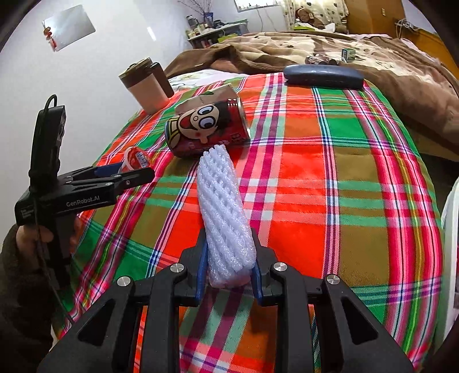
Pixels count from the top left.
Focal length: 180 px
**Question:** For a 1cm opening, is the foam sleeve narrow enough? Return a boolean.
**Answer:** false

**Question:** Let me know the depth of the foam sleeve.
**Answer:** around 10.0cm

